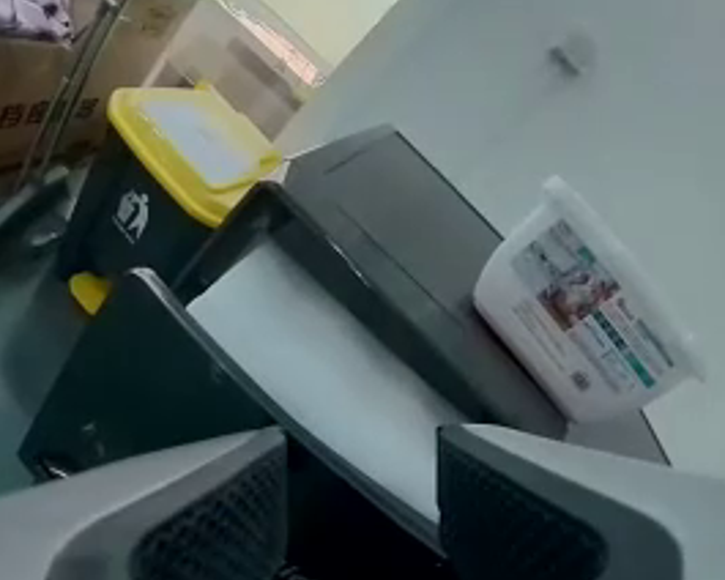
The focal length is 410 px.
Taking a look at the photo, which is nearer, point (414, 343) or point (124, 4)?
point (414, 343)

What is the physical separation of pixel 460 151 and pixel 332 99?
0.329 meters

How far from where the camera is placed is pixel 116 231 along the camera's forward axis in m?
0.793

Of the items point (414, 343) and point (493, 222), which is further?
point (493, 222)

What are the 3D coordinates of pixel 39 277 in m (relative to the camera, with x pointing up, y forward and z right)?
(0.009, 0.846, -0.778)

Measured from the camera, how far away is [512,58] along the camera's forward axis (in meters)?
0.806

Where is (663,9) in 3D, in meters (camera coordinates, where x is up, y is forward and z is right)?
(0.616, 0.689, 0.700)

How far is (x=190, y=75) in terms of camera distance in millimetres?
1276

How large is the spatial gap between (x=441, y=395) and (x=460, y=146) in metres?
0.828

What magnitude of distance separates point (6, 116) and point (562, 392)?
1.134 meters

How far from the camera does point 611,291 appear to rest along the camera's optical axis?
0.226 metres

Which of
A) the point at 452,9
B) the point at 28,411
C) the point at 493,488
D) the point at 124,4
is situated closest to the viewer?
the point at 493,488

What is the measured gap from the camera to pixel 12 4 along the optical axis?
21.00 inches

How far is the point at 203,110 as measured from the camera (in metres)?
0.813

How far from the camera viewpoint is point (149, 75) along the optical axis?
1036 millimetres

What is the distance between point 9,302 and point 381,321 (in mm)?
985

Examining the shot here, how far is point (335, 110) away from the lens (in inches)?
35.74

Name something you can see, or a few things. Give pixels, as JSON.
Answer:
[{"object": "drawer", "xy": [291, 362]}]
